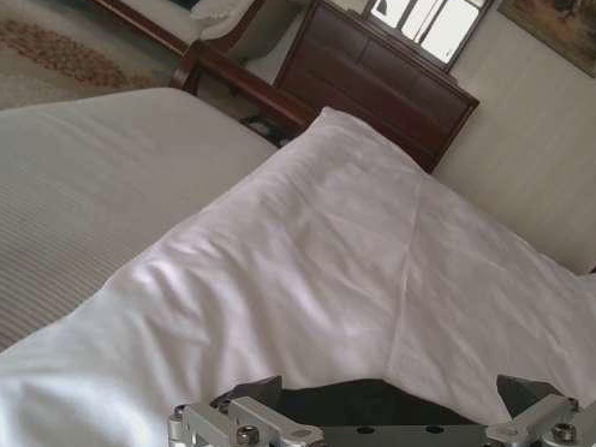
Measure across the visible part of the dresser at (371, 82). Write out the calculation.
Real span ≈ 112.6 cm
Endpoints: (296, 38), (456, 132)
Span in pixels = √((456 - 296)² + (132 - 38)²) = 186 px
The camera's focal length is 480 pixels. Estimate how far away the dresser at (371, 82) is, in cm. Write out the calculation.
Depth = focal length × real span / span in pixels = 480 × 112.6 / 186 = 290.6 cm
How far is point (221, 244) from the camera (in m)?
0.593
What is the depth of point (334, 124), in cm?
144.2
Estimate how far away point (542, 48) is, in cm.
312.1
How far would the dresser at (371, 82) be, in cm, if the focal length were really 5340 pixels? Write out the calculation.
Depth = focal length × real span / span in pixels = 5340 × 112.6 / 186 = 3232.7 cm
